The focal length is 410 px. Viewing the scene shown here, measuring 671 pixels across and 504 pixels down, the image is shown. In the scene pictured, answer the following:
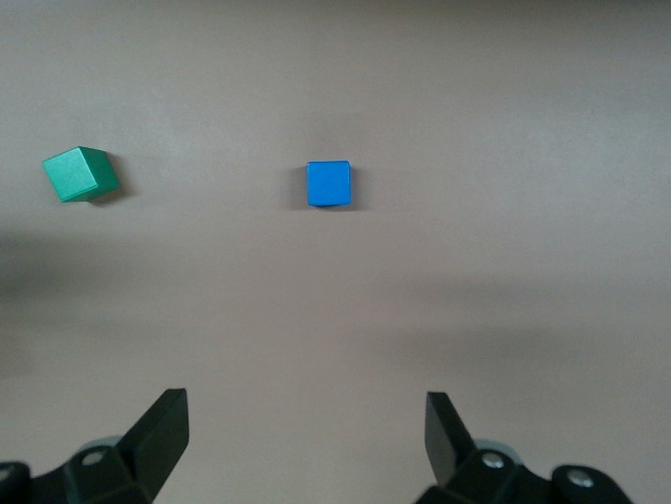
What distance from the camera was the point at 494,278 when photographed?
538 millimetres

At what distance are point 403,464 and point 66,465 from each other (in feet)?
1.824

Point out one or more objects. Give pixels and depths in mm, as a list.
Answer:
- blue cube [327, 183]: 465 mm
- green cube [80, 174]: 455 mm

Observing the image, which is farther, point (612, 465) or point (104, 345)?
point (612, 465)

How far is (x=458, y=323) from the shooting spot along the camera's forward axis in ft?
1.790

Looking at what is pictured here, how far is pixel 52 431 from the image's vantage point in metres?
0.552

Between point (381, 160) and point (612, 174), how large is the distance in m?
0.304

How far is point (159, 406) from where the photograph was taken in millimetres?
133

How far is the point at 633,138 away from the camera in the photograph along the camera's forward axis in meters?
0.517

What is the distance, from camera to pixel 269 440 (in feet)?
1.846

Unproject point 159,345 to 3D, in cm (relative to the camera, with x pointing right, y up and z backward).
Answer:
(-23.8, -12.3, -53.9)

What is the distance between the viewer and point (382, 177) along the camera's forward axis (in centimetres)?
51.6

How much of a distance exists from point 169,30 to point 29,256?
336 millimetres

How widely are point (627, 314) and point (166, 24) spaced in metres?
0.705

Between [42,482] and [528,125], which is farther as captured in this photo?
[528,125]

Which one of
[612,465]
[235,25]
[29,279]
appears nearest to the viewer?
[235,25]

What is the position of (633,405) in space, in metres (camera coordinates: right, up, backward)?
(0.419, -0.216, -0.570)

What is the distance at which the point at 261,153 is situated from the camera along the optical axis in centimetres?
50.8
